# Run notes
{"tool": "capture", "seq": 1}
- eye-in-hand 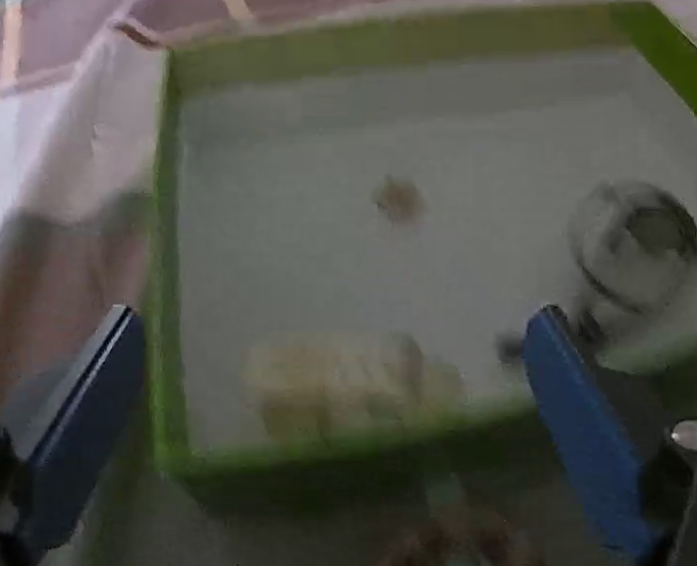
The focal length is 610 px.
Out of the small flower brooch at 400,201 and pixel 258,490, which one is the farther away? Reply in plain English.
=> The more distant is the small flower brooch at 400,201.
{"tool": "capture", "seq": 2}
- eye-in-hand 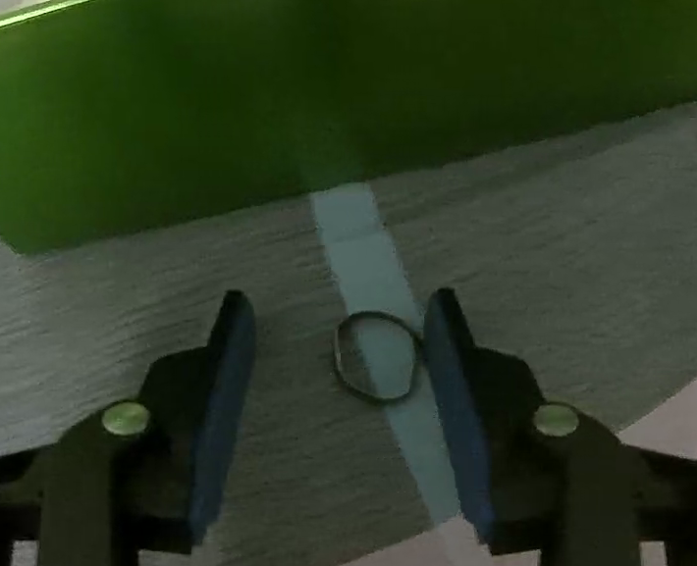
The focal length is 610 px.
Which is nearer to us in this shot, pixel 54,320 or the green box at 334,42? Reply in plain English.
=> Going with the green box at 334,42.
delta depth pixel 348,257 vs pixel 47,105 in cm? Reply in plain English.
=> Looks like 4.5 cm.
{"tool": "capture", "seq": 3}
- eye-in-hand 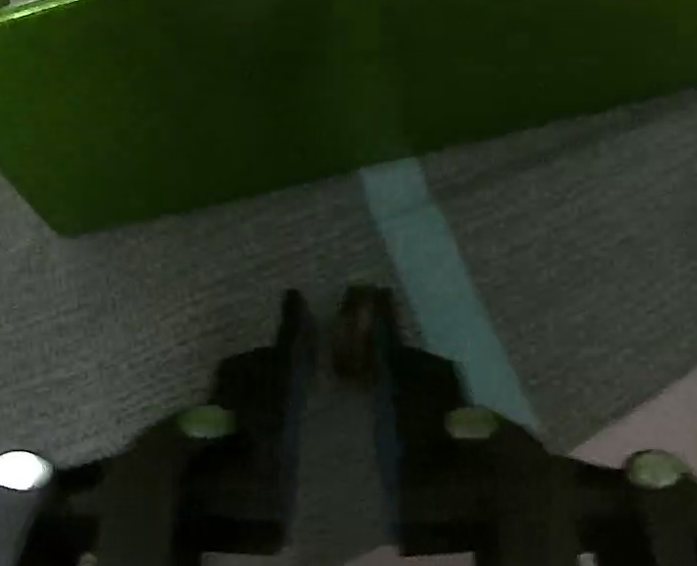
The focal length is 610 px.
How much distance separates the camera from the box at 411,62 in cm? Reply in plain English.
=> It's 11.1 cm away.
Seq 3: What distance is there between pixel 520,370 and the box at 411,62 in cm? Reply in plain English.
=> Roughly 7.1 cm.
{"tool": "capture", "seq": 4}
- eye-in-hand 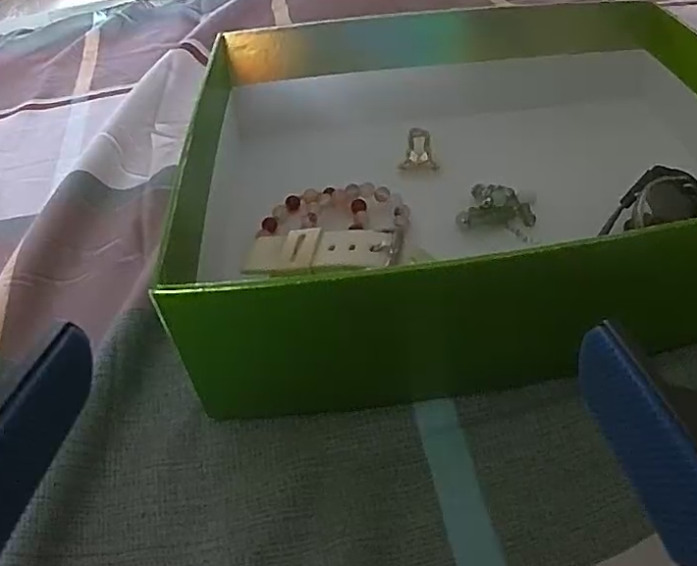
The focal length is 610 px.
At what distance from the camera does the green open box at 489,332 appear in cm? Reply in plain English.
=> The camera is 19.7 cm from the green open box at 489,332.
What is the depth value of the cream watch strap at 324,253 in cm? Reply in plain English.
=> Around 20.4 cm.
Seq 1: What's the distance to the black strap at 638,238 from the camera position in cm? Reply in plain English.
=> 26.7 cm, roughly.
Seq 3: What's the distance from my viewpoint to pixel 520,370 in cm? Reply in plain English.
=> 13.1 cm from the camera.
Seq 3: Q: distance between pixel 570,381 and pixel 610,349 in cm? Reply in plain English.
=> They're about 1.3 cm apart.
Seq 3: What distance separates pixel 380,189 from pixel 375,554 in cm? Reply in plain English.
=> approx 8.4 cm
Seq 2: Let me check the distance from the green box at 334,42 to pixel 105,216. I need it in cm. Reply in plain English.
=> I get 6.8 cm.
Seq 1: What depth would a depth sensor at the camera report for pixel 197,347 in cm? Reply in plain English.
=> Maybe 25.2 cm.
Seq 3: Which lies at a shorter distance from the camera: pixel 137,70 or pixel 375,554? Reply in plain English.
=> Pixel 137,70 is nearer the lens.
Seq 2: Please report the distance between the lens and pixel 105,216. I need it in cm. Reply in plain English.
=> That's 13.1 cm.
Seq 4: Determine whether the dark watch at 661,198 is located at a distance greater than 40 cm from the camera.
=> No
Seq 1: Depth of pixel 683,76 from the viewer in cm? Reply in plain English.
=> Estimated at 28.4 cm.
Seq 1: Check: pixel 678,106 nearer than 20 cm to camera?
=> No
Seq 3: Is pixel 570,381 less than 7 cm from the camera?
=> No
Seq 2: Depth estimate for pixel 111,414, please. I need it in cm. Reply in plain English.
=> The depth is 8.3 cm.
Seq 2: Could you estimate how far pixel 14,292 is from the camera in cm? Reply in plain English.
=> That's 13.5 cm.
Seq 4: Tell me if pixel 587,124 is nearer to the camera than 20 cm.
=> No
